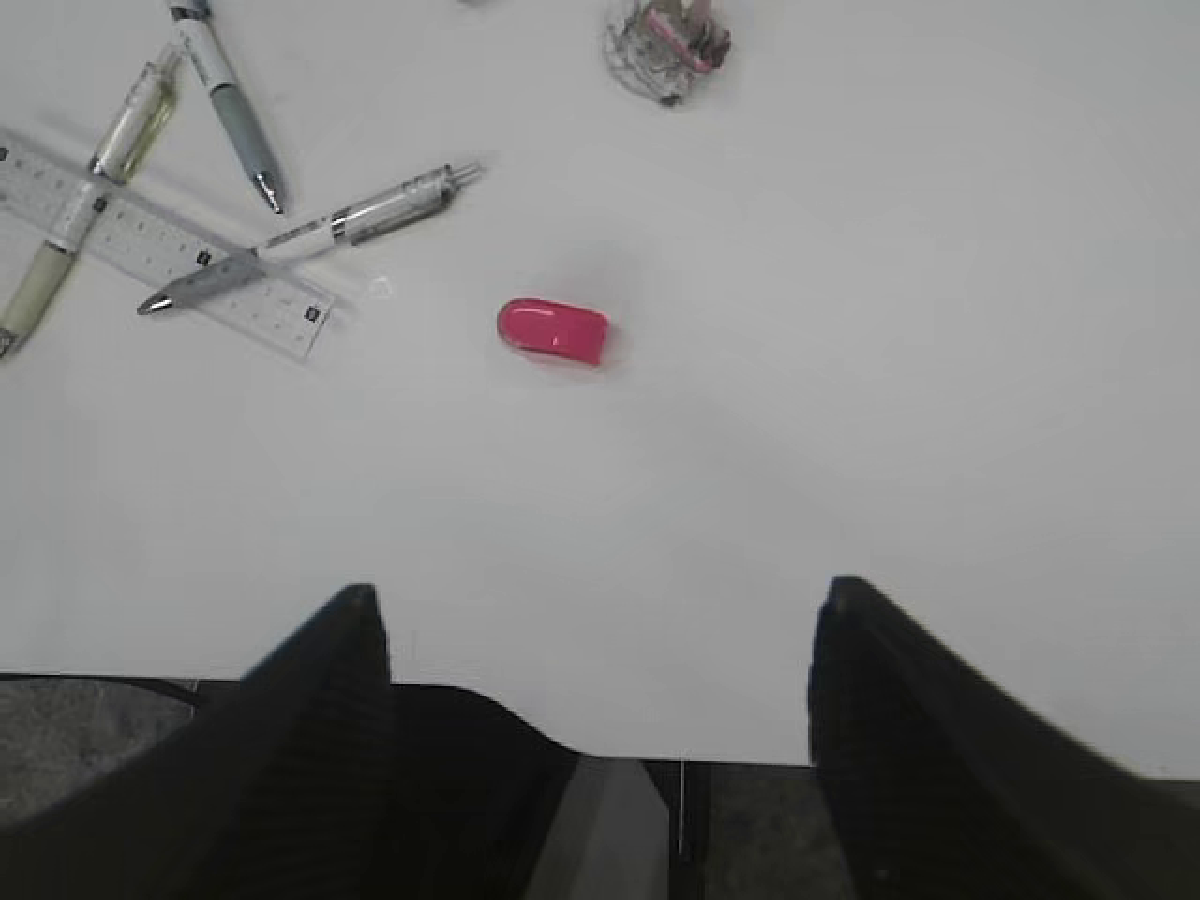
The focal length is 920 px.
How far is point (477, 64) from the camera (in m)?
0.37
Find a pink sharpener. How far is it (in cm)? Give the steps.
Position in the image: (555, 329)
Opposite edges: (496, 318), (609, 341)
Size in pixels = sqrt((609 - 496)**2 + (341 - 318)**2) = 115 px
Actual size ~ 4.2 cm
Depth = focal length * actual size / size in pixels = 920 * 4.2 / 115 = 33.6 cm
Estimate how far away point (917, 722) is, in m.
0.09
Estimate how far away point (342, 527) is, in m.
0.37
